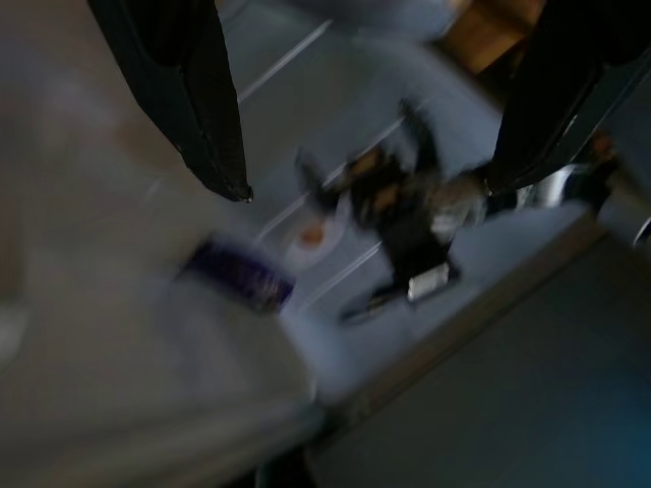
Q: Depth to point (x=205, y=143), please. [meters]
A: I'd estimate 0.08 meters.
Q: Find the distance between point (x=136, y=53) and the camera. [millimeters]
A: The depth is 62 millimeters.
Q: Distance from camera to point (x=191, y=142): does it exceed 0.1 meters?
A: nope
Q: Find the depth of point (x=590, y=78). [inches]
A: That's 3 inches.
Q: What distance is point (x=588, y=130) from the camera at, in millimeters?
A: Somewhere near 77 millimeters.
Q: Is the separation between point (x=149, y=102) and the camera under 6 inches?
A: yep
